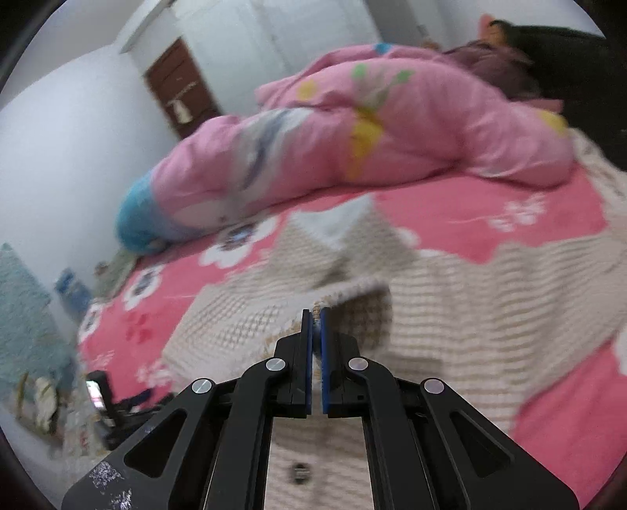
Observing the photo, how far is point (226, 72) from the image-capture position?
1.527 m

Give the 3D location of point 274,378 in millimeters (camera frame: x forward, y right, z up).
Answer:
(75, -15, -42)

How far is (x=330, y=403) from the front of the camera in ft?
0.222

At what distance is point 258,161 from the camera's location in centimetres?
46.2

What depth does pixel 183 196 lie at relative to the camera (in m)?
0.507

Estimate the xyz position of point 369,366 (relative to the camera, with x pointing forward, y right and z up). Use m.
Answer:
(0.079, 0.018, -0.039)

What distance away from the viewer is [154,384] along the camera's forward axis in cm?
34.3

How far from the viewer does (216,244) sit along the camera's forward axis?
62.4 centimetres

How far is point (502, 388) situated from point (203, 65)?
2.554 meters

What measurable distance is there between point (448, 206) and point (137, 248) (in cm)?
88.6

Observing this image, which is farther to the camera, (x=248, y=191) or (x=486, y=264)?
(x=248, y=191)

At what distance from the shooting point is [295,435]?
0.196 metres

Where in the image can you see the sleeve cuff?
[345, 292]

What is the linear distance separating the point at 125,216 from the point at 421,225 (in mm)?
746

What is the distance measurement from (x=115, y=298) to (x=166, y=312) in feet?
1.560

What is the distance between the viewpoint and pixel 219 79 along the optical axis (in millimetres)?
1577

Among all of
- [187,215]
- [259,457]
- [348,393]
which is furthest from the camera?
[187,215]
